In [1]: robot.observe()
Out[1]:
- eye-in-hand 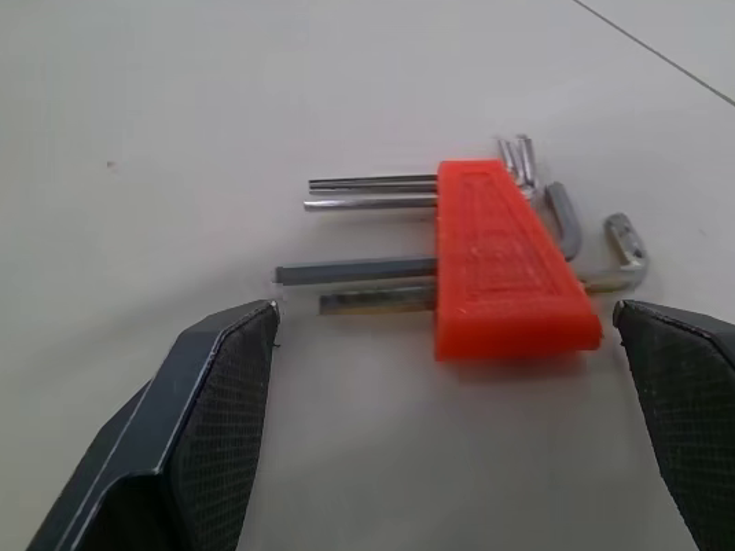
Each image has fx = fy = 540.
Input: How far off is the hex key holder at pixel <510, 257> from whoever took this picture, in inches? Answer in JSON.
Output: {"result_in": 4.1}
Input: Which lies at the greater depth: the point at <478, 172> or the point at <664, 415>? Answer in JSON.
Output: {"result": "point at <478, 172>"}
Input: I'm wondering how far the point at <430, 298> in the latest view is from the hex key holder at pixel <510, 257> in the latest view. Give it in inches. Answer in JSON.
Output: {"result_in": 0.7}
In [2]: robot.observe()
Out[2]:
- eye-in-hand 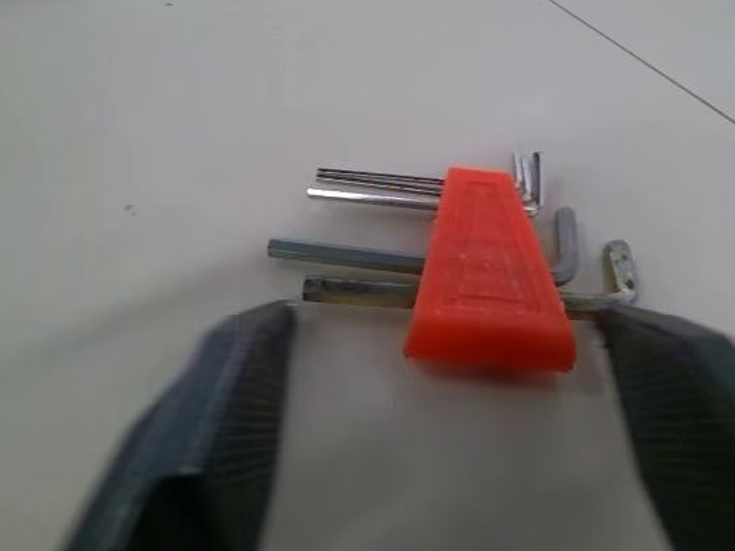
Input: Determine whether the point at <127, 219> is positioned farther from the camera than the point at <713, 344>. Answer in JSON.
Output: {"result": true}
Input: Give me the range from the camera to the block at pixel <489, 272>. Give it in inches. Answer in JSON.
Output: {"result_in": 3.7}
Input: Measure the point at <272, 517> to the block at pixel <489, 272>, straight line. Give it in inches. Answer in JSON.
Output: {"result_in": 2.0}
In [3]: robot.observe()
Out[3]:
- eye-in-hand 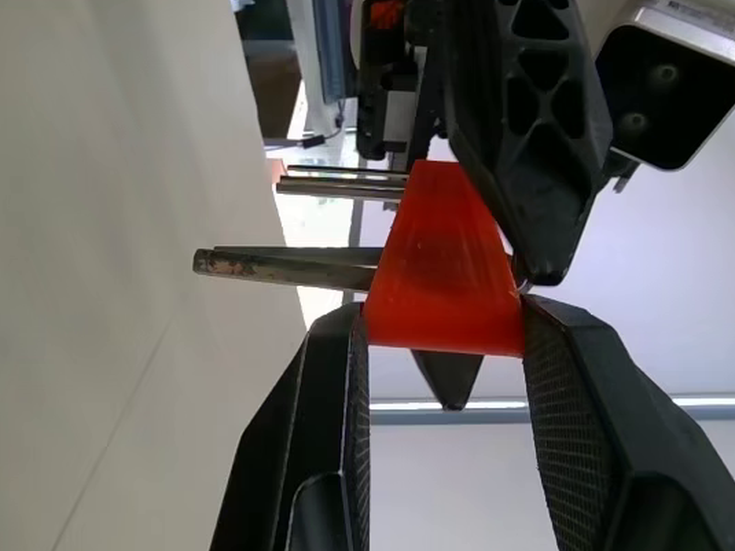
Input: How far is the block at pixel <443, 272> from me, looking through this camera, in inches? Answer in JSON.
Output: {"result_in": 4.0}
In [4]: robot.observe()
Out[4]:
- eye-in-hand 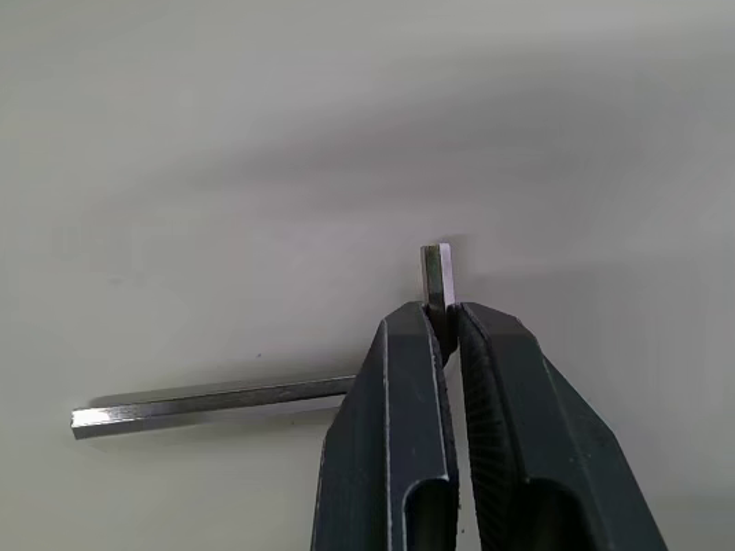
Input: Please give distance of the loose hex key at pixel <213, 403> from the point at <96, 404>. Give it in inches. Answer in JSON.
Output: {"result_in": 0.9}
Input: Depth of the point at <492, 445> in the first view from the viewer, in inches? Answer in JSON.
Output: {"result_in": 3.7}
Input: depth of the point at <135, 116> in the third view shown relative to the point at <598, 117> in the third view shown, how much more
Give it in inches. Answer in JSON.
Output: {"result_in": 12.2}
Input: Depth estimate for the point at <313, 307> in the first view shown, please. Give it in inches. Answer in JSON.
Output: {"result_in": 4.4}
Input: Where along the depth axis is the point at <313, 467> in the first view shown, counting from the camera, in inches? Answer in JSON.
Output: {"result_in": 3.6}
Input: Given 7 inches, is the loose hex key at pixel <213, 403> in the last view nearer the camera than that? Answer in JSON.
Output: {"result": true}
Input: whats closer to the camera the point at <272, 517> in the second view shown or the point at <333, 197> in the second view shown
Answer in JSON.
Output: {"result": "point at <272, 517> in the second view shown"}
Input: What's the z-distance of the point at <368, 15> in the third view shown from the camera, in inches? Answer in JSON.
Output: {"result_in": 5.9}
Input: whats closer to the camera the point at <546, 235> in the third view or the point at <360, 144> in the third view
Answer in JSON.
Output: {"result": "point at <546, 235> in the third view"}
